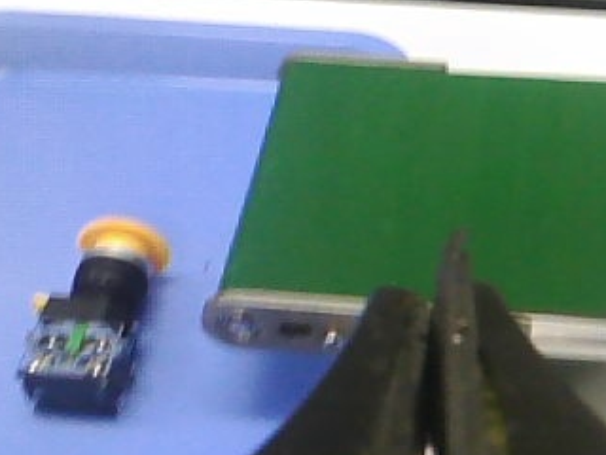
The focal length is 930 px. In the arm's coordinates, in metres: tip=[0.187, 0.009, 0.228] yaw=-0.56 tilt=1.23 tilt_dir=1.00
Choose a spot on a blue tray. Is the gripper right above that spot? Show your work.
Blue tray: at (27, 126)
Where the gripper would land: below the image
Gap right in the image ≈ -0.197 m
Gap up in the image ≈ 0.314 m
Image right, in the arm's axes = (cos(yaw), sin(yaw)) = (cos(-0.56), sin(-0.56)) = (0.847, -0.531)
Image up, in the arm's axes = (-sin(yaw), cos(yaw)) = (0.531, 0.847)
Move = gap right × image right + gap up × image up = -0.197 × (0.847, -0.531) + 0.314 × (0.531, 0.847) = (0.000, 0.371) m
Goal = tip + move = (0.187, 0.009) + (0.000, 0.371) = (0.187, 0.380) m
Distance to move = √(0.000² + 0.371²) = 0.371 m
Lined up (within 0.02 m)? 0.371 ≥ 0.02, so no
